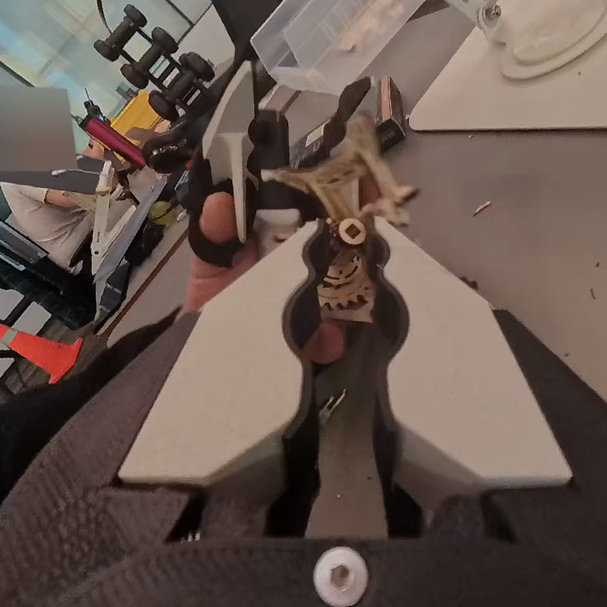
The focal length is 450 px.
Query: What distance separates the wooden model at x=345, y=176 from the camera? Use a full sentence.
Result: The wooden model at x=345, y=176 lies at roughly 16.2 cm from the camera.
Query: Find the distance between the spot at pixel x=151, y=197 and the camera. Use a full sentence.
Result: The camera's distance to the spot at pixel x=151, y=197 comes out to 82.4 cm.
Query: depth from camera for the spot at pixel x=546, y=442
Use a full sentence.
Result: Relative to the camera, the spot at pixel x=546, y=442 sits at a depth of 6.7 cm.
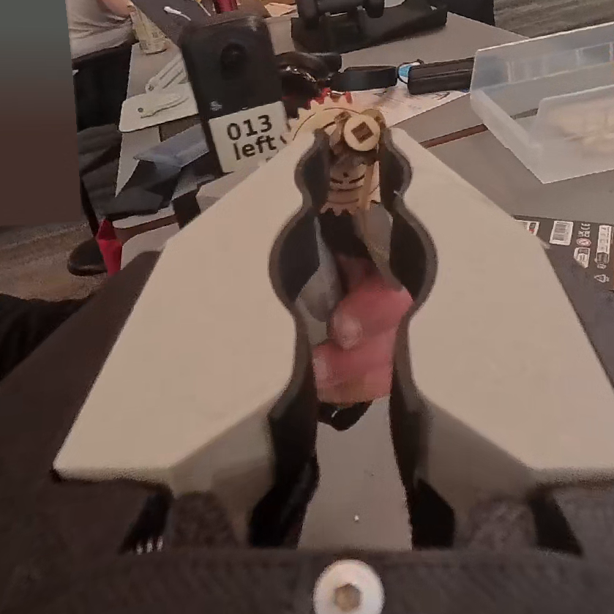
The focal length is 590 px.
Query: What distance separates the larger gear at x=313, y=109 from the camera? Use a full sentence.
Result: The larger gear at x=313, y=109 lies at roughly 15.1 cm from the camera.
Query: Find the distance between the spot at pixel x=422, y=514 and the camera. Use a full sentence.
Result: The camera's distance to the spot at pixel x=422, y=514 comes out to 35.6 cm.
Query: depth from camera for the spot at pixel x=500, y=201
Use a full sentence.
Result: Relative to the camera, the spot at pixel x=500, y=201 sits at a depth of 59.8 cm.
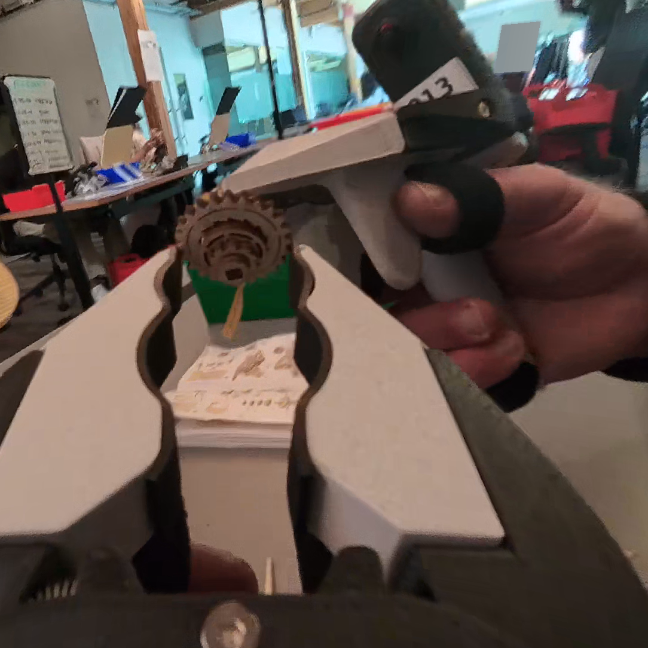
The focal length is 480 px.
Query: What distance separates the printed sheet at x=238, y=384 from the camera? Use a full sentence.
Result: The printed sheet at x=238, y=384 lies at roughly 48.3 cm from the camera.
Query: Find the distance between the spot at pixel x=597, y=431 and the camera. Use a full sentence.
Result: The camera's distance to the spot at pixel x=597, y=431 comes out to 38.9 cm.
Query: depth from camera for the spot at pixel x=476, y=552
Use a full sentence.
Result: Relative to the camera, the spot at pixel x=476, y=552 sits at a depth of 6.7 cm.
